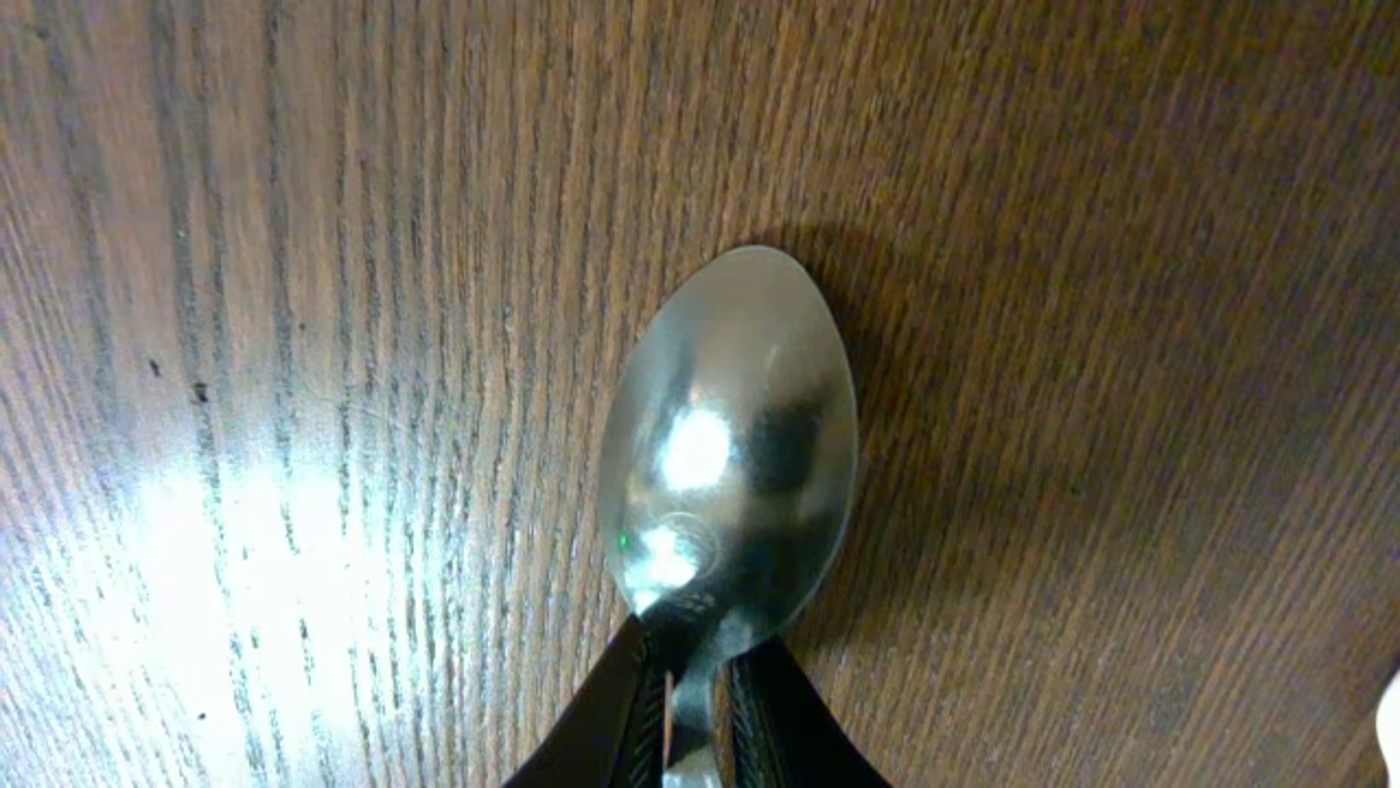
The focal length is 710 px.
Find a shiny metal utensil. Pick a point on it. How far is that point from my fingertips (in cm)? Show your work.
Where the fingertips would meet: pixel (694, 646), depth ≈ 9.5 cm
Shiny metal utensil: pixel (727, 478), depth ≈ 7.4 cm
Ahead = object depth - fingertip depth = 7.4 - 9.5 = -2.1 cm
Right of the fingertips ≈ 0.4 cm
Down from the fingertips ≈ -2.5 cm
Distance = sqrt(ahead^2 + right^2 + down^2) = sqrt((-2.1)^2 + 0.4^2 + (-2.5)^2) = 3.3 cm
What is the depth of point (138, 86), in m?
0.071
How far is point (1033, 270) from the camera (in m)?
0.075
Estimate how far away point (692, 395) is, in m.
0.073
